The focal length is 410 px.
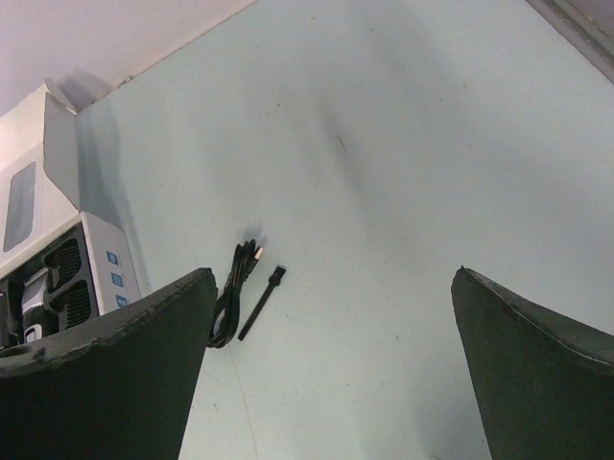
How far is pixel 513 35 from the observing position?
0.412 meters

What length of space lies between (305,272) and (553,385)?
0.328m

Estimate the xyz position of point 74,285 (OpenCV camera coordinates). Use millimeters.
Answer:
(-243, 58, 448)

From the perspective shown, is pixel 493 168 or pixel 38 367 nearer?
pixel 38 367

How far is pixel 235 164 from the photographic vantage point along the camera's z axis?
0.495 m

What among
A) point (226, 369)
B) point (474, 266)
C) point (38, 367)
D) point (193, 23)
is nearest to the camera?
point (38, 367)

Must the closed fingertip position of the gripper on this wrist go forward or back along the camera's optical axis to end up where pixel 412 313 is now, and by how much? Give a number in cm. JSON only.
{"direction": "forward", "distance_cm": 19.7}

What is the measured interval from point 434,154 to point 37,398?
38.3 cm

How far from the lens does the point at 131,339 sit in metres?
0.091

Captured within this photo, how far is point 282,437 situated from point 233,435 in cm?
4.9

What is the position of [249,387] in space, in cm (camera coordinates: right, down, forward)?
(-5.1, 14.4, 38.0)

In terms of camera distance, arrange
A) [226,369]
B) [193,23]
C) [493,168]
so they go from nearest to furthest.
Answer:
1. [493,168]
2. [226,369]
3. [193,23]

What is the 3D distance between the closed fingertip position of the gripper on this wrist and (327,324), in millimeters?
234

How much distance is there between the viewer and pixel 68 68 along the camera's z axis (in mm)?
639

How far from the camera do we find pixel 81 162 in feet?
2.035

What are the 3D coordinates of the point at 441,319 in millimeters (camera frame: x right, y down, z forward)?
(112, 74, 334)

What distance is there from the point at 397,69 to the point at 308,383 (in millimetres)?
343

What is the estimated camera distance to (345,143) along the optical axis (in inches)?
17.45

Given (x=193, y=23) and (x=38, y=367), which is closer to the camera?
(x=38, y=367)

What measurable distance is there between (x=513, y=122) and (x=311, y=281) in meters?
0.244

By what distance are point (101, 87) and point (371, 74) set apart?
457mm

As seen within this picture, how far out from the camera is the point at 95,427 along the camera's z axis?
7.8 cm

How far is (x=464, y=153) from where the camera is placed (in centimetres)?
38.3

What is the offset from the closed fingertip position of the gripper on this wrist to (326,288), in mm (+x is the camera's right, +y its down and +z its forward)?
(9, 37, 238)

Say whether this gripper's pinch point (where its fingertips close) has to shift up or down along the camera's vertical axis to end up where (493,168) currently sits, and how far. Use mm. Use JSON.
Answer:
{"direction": "up", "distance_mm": 74}

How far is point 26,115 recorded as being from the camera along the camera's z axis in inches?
23.84

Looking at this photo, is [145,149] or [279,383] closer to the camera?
[279,383]
